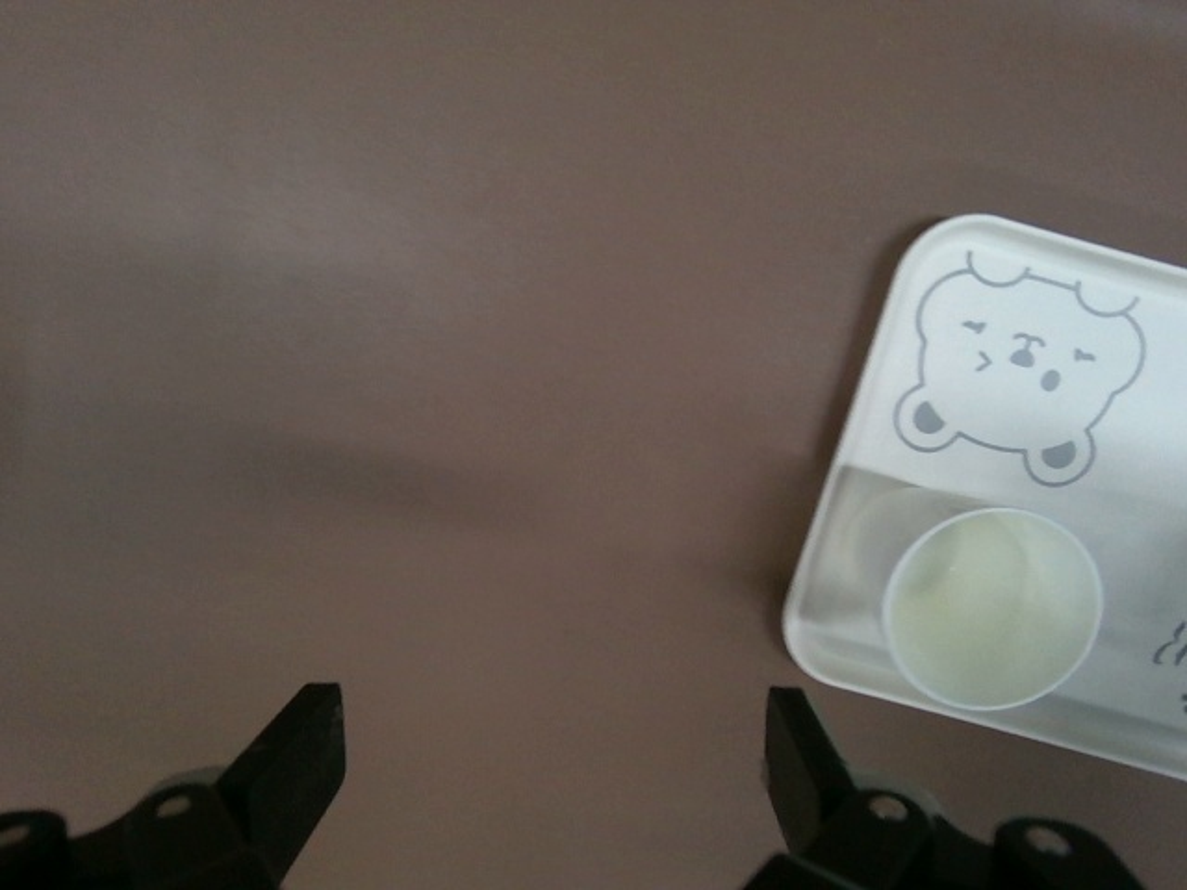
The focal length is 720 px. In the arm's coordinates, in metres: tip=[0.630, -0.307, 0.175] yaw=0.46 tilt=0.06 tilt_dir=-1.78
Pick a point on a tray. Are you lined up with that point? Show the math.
Tray: at (1160, 445)
Spot straight below the gripper: (592, 531)
Error right in the picture: about 0.260 m
Error up in the picture: about 0.039 m
Picture right, in the arm's axes = (cos(yaw), sin(yaw)) = (cos(0.46), sin(0.46)) = (0.896, 0.444)
Picture up, in the arm's axes = (-sin(yaw), cos(yaw)) = (-0.444, 0.896)
Move = error right * picture right + error up * picture up = 0.260 * (0.896, 0.444) + 0.039 * (-0.444, 0.896) = (0.216, 0.150) m
Goal = tip + move = (0.630, -0.307) + (0.216, 0.150) = (0.846, -0.157) m
Distance to move = sqrt(0.216^2 + 0.150^2) = 0.263 m
Lined up (within 0.02 m)? 0.263 >= 0.02, so no
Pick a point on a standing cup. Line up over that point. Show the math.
Standing cup: at (993, 610)
Spot straight below the gripper: (592, 531)
Error right in the picture: about 0.185 m
Error up in the picture: about -0.036 m
Picture right, in the arm's axes = (cos(yaw), sin(yaw)) = (cos(0.46), sin(0.46)) = (0.896, 0.444)
Picture up, in the arm's axes = (-sin(yaw), cos(yaw)) = (-0.444, 0.896)
Move = error right * picture right + error up * picture up = 0.185 * (0.896, 0.444) + (-0.036) * (-0.444, 0.896) = (0.182, 0.050) m
Goal = tip + move = (0.630, -0.307) + (0.182, 0.050) = (0.812, -0.257) m
Distance to move = sqrt(0.182^2 + 0.050^2) = 0.189 m
Lined up before the move (within 0.02 m)? 0.189 >= 0.02, so no
